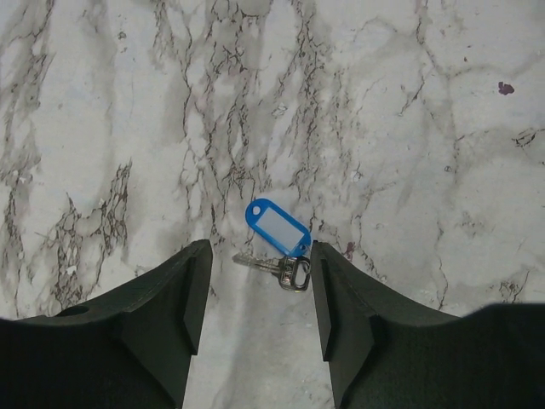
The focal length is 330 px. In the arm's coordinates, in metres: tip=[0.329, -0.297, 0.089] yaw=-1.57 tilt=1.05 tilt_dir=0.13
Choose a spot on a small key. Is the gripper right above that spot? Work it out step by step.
Small key: pixel (284, 267)
Going straight down, the gripper lands at: (286, 254)
Error right in the picture ≈ -0.002 m
Error up in the picture ≈ -0.009 m
Picture right, in the arm's axes = (cos(yaw), sin(yaw)) = (cos(-1.57), sin(-1.57)) = (0.001, -1.000)
Picture up, in the arm's axes = (-sin(yaw), cos(yaw)) = (1.000, 0.001)
Move = error right · picture right + error up · picture up = -0.002 · (0.001, -1.000) + (-0.009) · (1.000, 0.001) = (-0.009, 0.002) m
Target = tip + move = (0.329, -0.297) + (-0.009, 0.002) = (0.320, -0.295) m
Distance to move = √((-0.009)² + 0.002²) = 0.009 m
Lined up (within 0.02 m)? 0.009 < 0.02, so yes
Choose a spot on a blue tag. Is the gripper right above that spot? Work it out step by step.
Blue tag: pixel (267, 219)
Going straight down, the gripper lands at: (286, 254)
Error right in the picture ≈ -0.013 m
Error up in the picture ≈ 0.023 m
Picture right, in the arm's axes = (cos(yaw), sin(yaw)) = (cos(-1.57), sin(-1.57)) = (0.001, -1.000)
Picture up, in the arm's axes = (-sin(yaw), cos(yaw)) = (1.000, 0.001)
Move = error right · picture right + error up · picture up = -0.013 · (0.001, -1.000) + 0.023 · (1.000, 0.001) = (0.023, 0.013) m
Target = tip + move = (0.329, -0.297) + (0.023, 0.013) = (0.352, -0.284) m
Distance to move = √(0.023² + 0.013²) = 0.026 m
Lined up (within 0.02 m)? 0.026 ≥ 0.02, so no
